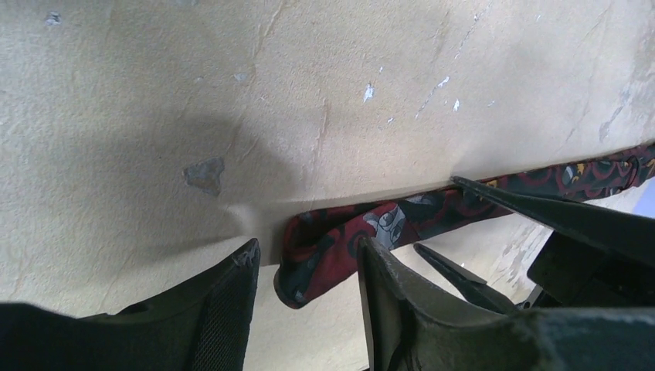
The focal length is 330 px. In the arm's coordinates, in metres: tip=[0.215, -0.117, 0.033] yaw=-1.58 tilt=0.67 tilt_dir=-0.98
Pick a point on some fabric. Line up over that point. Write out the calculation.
Fabric: at (403, 220)
Spot straight below the gripper: (291, 221)
Error right in the image: about 0.072 m
Error up in the image: about -0.020 m
Image right, in the arm's axes = (cos(yaw), sin(yaw)) = (cos(-1.58), sin(-1.58)) = (-0.009, -1.000)
Image up, in the arm's axes = (-sin(yaw), cos(yaw)) = (1.000, -0.009)
Move = error right * image right + error up * image up = 0.072 * (-0.009, -1.000) + (-0.020) * (1.000, -0.009) = (-0.021, -0.072) m
Target = tip + move = (0.215, -0.117) + (-0.021, -0.072) = (0.194, -0.189) m
Distance to move = sqrt((-0.021)^2 + (-0.072)^2) = 0.075 m
Already lined up (within 0.02 m)? 0.075 >= 0.02, so no
